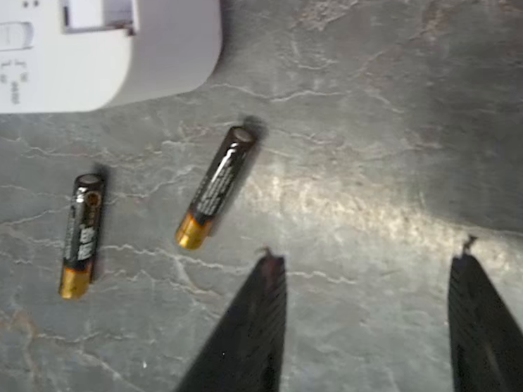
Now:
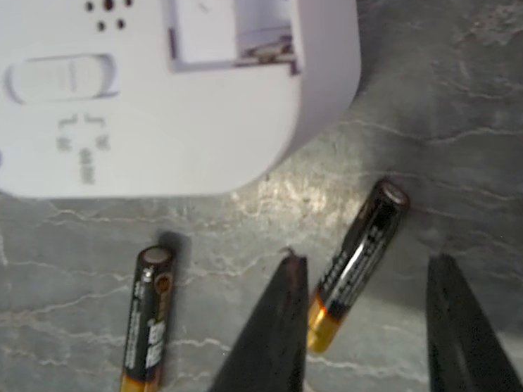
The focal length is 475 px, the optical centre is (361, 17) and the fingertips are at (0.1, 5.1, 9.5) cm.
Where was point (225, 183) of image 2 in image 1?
[92, 104]
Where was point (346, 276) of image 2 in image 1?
[207, 192]
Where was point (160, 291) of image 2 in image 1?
[90, 204]
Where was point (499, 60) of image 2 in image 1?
[318, 41]
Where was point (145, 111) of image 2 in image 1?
[48, 58]
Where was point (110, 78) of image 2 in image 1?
[30, 37]
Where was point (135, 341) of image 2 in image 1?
[71, 239]
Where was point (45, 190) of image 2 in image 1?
out of view
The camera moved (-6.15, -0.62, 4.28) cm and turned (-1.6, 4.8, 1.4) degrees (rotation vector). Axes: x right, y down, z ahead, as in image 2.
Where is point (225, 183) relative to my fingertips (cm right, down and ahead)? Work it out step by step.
Same point in image 1: (92, 104)
Lens distortion: small
Without the rotation = (92, 104) rotated by (1.6, -4.8, -1.4) degrees = (40, 102)
Parallax in x = 40 - 225 = -185 px
Pixels from centre = 40 - 361 = -321 px
Depth = (focal length * move right - pixels from centre * move ahead) / parallax = (475 * (-6.15) - (-321) * 4.28) / (-185) = (-2921.25 - (-1373.88)) / (-185) = -1547.37 / (-185) = 8.4 cm
Right of the camera ~ -2.4 cm
Down from the camera ~ 2.7 cm
Offset = (right, down, depth) - fingertips = (-2.4, 2.7, 8.4) - (0.1, 5.1, 9.5) = (-2.5, -2.4, -1.1) cm
Between the fingers? no
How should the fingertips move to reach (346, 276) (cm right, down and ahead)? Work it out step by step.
Same point in image 1: (207, 192)
Lens distortion: small
Without the rotation = (207, 192) rotated by (1.6, -4.8, -1.4) degrees = (168, 186)
Parallax in x = 168 - 346 = -178 px
Pixels from centre = 168 - 361 = -193 px
Depth = (focal length * move right - pixels from centre * move ahead) / parallax = (475 * (-6.15) - (-193) * 4.28) / (-178) = (-2921.25 - (-826.04)) / (-178) = -2095.21 / (-178) = 11.8 cm
Right of the camera ~ -0.4 cm
Down from the camera ~ 6.1 cm
Offset = (right, down, depth) - fingertips = (-0.4, 6.1, 11.8) - (0.1, 5.1, 9.5) = (-0.5, 1.0, 2.3) cm
Between the fingers? no
